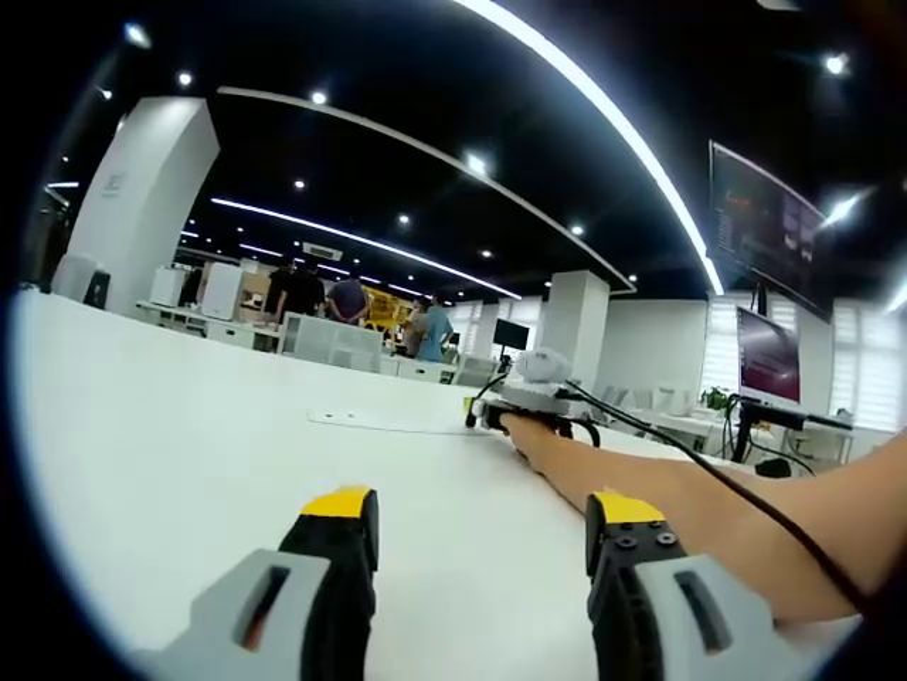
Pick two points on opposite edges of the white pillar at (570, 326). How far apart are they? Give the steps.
Actual size ≈ 94.9 cm
Edges: (544, 322), (603, 333)
Apparent size = √((603 - 544)² + (333 - 322)²) = 60 px
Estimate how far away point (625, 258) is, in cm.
402.5
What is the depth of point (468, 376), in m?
2.82
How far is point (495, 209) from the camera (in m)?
3.64
